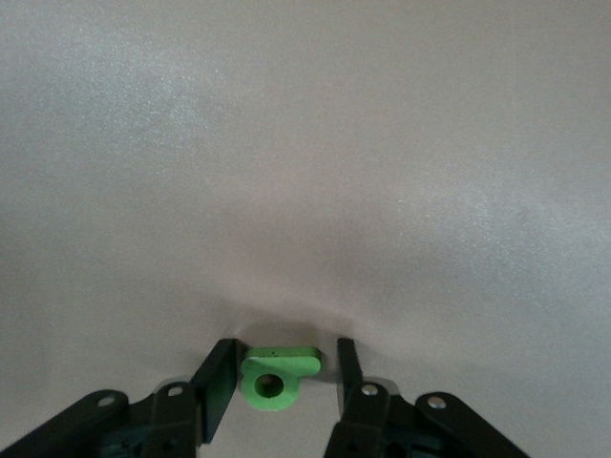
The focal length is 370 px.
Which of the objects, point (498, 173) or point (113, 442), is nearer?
point (113, 442)

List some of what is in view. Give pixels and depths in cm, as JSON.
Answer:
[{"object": "green letter", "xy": [278, 377], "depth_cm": 15.4}]

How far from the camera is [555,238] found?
148 millimetres

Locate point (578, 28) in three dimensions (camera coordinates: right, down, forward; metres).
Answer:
(0.101, -0.077, 0.137)

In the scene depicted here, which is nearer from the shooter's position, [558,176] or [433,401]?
[433,401]

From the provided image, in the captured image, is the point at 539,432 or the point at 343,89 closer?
the point at 343,89

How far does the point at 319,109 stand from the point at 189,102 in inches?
1.94

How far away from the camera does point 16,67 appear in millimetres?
138

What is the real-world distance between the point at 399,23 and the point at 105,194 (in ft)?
0.427

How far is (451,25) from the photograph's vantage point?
13.7 centimetres

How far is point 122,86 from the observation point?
0.456 ft

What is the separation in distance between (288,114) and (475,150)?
0.074m

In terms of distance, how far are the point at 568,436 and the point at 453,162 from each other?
131 mm

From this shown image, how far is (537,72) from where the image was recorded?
139 mm

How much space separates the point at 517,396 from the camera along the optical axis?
0.158m

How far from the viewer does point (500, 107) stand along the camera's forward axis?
141 mm

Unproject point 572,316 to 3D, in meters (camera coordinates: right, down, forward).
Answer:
(0.110, 0.035, 0.153)

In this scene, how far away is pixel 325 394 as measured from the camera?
157 mm
